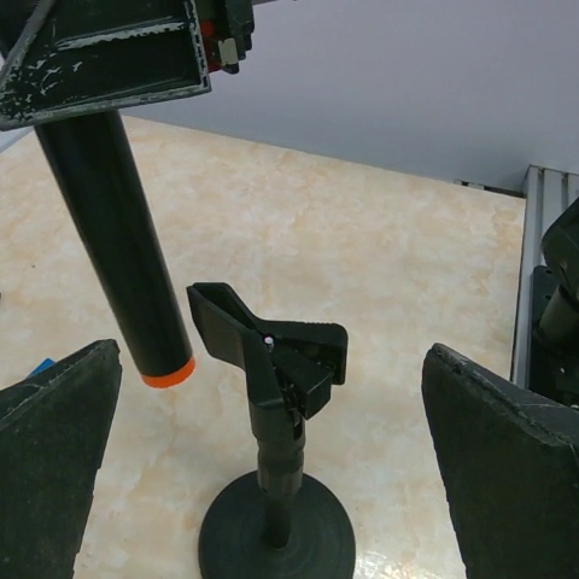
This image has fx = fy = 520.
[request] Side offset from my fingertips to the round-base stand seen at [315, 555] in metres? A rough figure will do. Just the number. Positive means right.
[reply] 0.03
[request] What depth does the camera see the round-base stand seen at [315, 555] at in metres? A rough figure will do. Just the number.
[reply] 0.35
